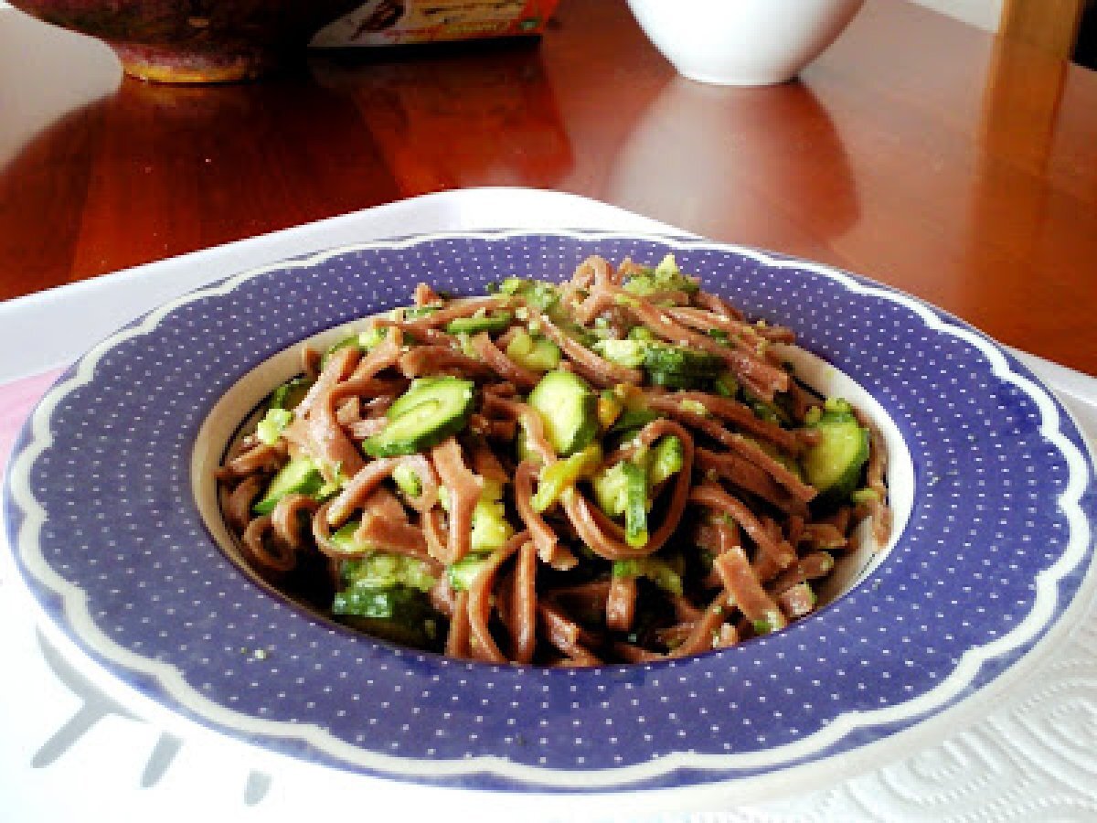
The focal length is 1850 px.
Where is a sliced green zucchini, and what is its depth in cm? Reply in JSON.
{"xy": [423, 417], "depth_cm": 42.8}
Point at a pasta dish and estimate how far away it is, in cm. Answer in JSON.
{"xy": [558, 474], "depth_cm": 41.5}
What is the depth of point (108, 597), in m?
0.384
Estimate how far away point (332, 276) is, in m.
0.521
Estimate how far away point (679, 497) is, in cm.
42.7
